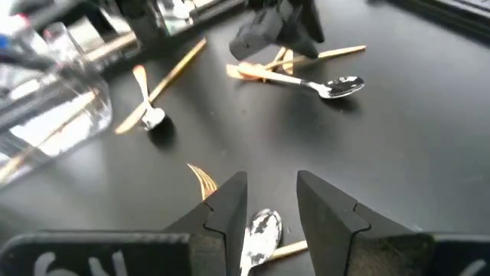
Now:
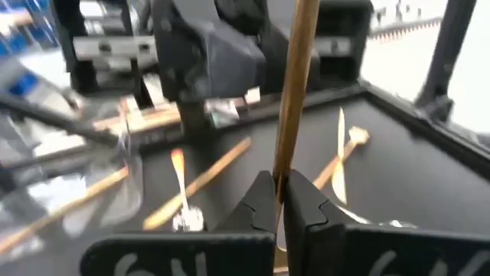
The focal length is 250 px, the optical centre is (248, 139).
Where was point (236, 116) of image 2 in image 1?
[189, 21]
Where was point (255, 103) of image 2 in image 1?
[206, 4]
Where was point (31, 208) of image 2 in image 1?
[18, 143]
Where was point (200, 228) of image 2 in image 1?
[161, 120]
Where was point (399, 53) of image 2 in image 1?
out of view
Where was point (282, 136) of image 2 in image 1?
moved
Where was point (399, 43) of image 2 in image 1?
out of view
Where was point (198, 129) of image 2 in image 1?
[154, 40]
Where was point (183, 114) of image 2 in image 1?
[134, 28]
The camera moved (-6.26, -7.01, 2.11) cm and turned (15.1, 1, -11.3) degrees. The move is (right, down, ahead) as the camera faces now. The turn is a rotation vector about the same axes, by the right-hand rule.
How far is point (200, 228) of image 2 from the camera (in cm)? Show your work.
In image 1: (161, 120)
Lens distortion: small
Corrected for the turn = (161, 120) rotated by (-15.1, -1, 11.3) degrees = (155, 169)
Disparity in y = 169 − 228 = -59 px
Pixels from centre = 169 − 139 = 30 px
Depth = (focal length × move down − pixels from centre × move ahead) / disparity = (250 × (-7.01) − 30 × 2.11) / (-59) = (-1752.5 − 63.3) / (-59) = -1815.8 / (-59) = 30.8 cm
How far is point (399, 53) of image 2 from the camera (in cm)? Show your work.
In image 1: out of view, so can't triangulate
Estimated depth ≈ 271.3 cm
